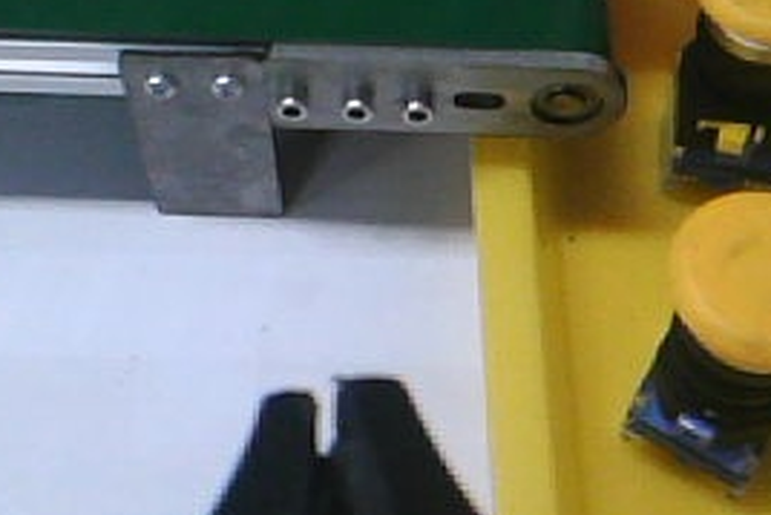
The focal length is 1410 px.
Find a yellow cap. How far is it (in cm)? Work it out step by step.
Location: (769, 286)
Opposite edges: (768, 194), (768, 372)
Span in the image = 372 − 194 = 178 px
True span ≈ 3.6 cm
Distance = focal length × true span / span in the image = 1410 × 3.6 / 178 = 28.5 cm
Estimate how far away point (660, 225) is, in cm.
36.5
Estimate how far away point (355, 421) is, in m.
0.104
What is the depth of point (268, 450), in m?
0.100
